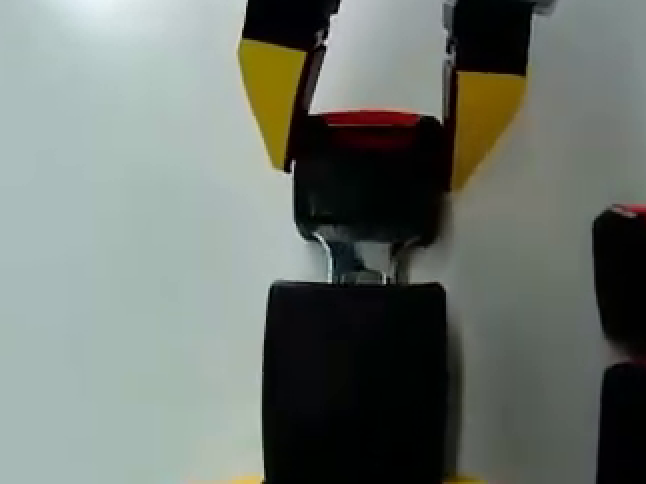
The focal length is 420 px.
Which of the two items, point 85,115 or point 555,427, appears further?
point 85,115

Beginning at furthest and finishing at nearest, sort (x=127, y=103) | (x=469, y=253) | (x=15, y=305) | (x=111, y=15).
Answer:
(x=111, y=15), (x=127, y=103), (x=15, y=305), (x=469, y=253)

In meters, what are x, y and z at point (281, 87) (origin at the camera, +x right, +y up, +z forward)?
(-0.013, 0.047, 0.123)

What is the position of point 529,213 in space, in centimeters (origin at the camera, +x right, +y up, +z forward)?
(7.3, 1.1, 13.9)

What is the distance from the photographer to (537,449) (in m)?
0.109

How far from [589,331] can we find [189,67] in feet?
0.681

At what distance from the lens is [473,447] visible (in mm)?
113

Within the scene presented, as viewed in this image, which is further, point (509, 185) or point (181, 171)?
point (181, 171)

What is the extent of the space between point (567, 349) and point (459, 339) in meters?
0.038

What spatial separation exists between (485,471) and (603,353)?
2.21 inches

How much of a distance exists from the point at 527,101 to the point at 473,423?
0.425ft

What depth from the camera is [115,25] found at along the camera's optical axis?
225 millimetres

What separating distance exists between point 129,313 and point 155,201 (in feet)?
0.152

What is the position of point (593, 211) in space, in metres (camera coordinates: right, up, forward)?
(0.100, 0.013, 0.135)

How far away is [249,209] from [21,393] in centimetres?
12.8

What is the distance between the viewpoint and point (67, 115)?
0.197 m

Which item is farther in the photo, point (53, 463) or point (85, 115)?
point (85, 115)

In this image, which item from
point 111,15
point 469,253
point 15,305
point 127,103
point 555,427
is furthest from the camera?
point 111,15

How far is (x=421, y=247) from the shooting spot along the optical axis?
13.9 centimetres

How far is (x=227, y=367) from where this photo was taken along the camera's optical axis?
13.4cm

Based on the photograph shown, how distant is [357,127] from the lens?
0.448ft

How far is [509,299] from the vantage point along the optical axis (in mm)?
129

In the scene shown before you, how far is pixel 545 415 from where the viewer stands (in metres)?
0.112
